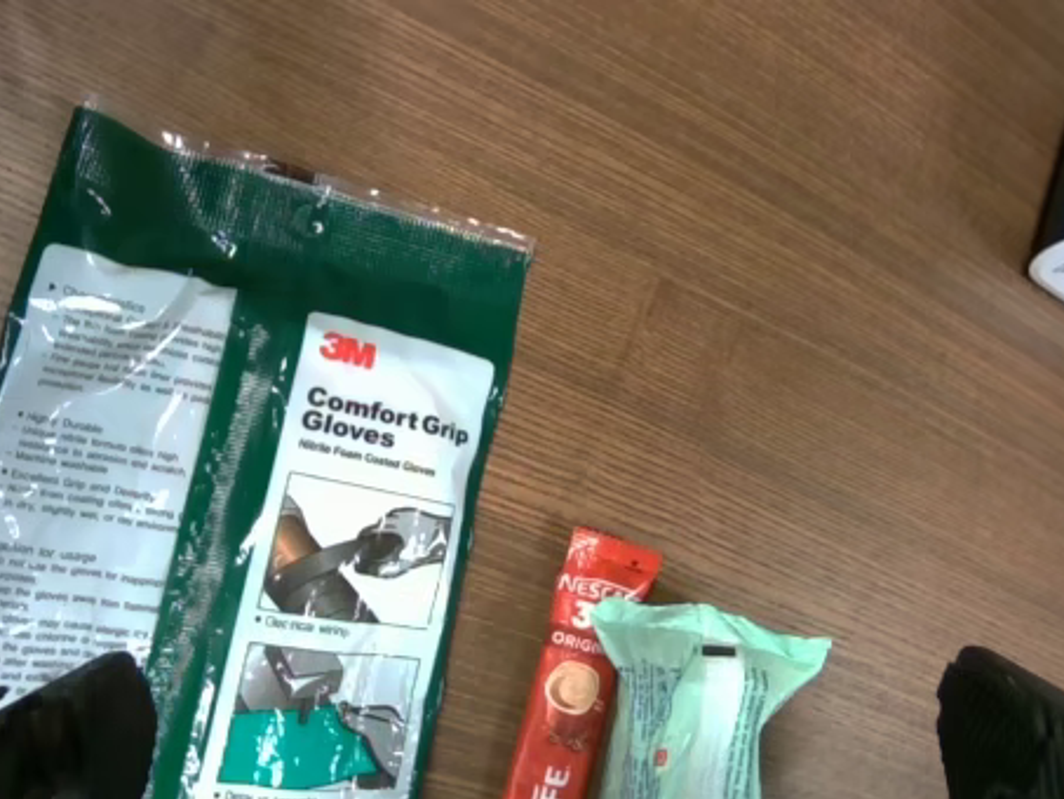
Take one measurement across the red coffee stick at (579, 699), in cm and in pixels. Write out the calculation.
Real size ~ 2.6 cm
Edge pixels: (534, 684), (610, 709)
Size in pixels = sqrt((610 - 534)**2 + (709 - 684)**2) = 80 px
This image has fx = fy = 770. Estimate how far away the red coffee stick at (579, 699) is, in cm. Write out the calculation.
Depth = focal length * real size / size in pixels = 770 * 2.6 / 80 = 25.0 cm
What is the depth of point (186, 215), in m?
0.217
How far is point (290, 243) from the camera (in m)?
0.227
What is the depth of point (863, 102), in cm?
31.0
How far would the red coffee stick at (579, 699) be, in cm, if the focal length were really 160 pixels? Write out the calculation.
Depth = focal length * real size / size in pixels = 160 * 2.6 / 80 = 5.2 cm
